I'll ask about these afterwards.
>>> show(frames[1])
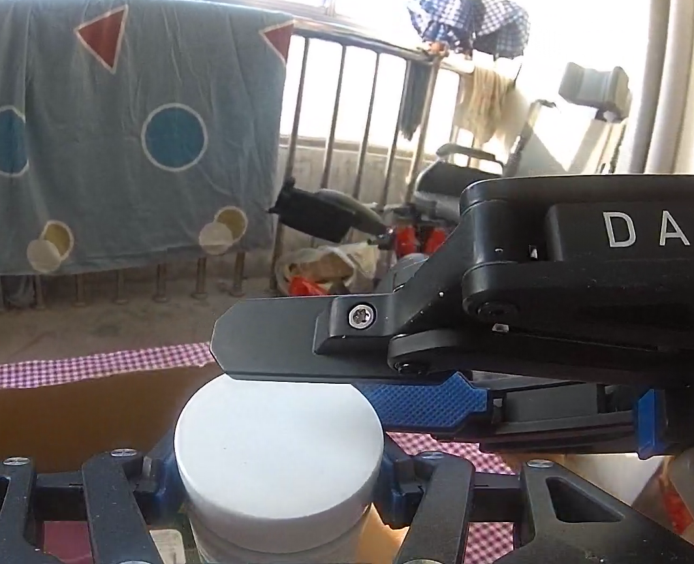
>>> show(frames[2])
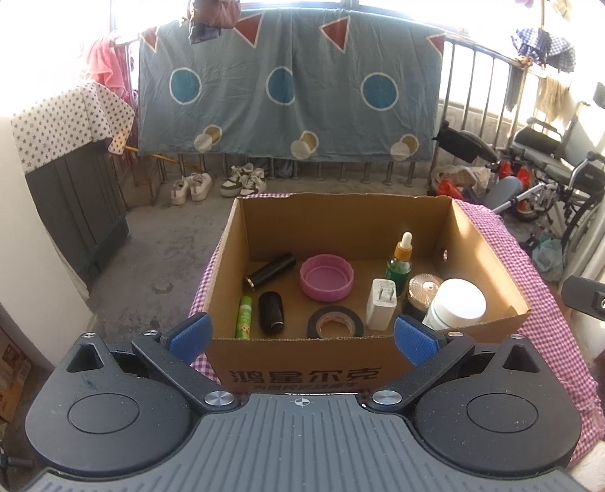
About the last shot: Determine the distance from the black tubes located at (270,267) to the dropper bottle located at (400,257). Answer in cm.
Approximately 17 cm.
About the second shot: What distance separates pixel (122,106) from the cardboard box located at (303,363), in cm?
That's roughly 125 cm.
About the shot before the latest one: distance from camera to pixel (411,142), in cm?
Its depth is about 187 cm.
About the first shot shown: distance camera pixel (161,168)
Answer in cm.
I'd estimate 138 cm.
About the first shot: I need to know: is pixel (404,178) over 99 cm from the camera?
yes
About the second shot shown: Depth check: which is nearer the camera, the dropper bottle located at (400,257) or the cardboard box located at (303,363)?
the cardboard box
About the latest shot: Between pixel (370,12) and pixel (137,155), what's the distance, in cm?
Close to 161 cm.
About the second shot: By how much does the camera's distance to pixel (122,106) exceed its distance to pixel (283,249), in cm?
52 cm behind.
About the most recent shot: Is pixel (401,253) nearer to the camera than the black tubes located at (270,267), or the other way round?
pixel (401,253)
